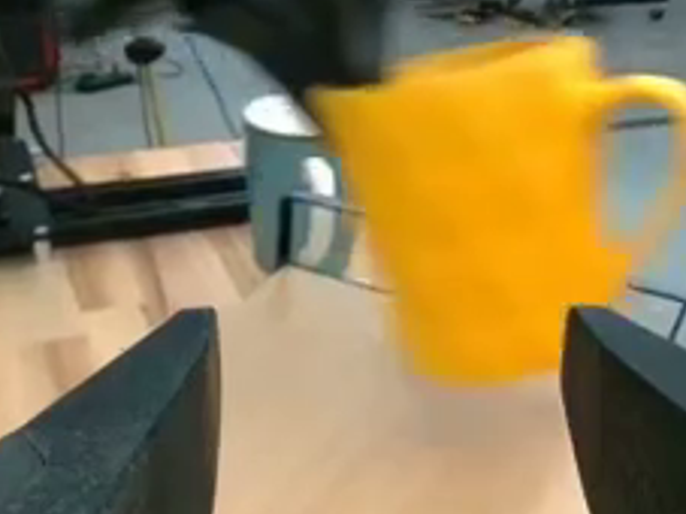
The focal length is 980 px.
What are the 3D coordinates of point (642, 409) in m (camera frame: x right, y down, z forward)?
(0.026, 0.013, 0.088)

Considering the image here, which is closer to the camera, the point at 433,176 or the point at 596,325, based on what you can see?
the point at 596,325

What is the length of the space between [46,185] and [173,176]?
111mm

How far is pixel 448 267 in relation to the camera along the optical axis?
12.32 inches

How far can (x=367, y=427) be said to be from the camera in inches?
13.84

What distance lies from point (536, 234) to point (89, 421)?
0.806ft

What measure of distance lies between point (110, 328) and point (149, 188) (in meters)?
0.202

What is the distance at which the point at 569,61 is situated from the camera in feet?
1.008

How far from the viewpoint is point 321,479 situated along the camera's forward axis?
0.326 meters

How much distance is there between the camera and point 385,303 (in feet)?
1.395

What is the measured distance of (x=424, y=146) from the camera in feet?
1.002

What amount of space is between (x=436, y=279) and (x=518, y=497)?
7.6 cm

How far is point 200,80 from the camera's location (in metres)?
3.767

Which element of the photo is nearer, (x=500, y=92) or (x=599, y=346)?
(x=599, y=346)

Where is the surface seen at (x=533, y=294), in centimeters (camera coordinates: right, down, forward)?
(6.0, 1.1, 31.2)

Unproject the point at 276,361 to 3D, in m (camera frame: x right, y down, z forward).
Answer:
(-0.026, 0.040, 0.384)

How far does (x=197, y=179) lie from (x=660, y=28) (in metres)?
4.344

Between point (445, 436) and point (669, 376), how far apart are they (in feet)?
0.875

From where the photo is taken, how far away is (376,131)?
0.314 m

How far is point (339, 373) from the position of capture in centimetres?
38.1
